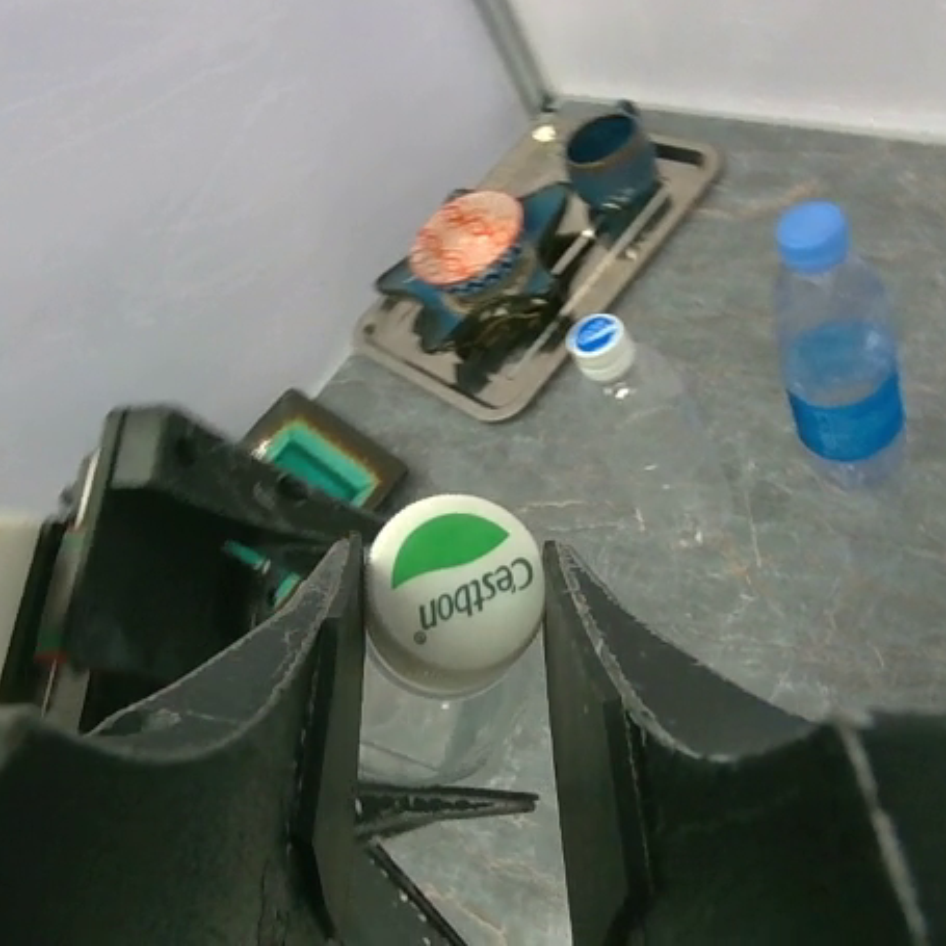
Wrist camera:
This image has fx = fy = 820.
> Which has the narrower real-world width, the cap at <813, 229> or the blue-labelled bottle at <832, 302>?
The cap
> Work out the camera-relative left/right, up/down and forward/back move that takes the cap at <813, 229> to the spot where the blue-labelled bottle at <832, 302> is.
0.7 in to the right, 1.2 in down, 0.9 in forward
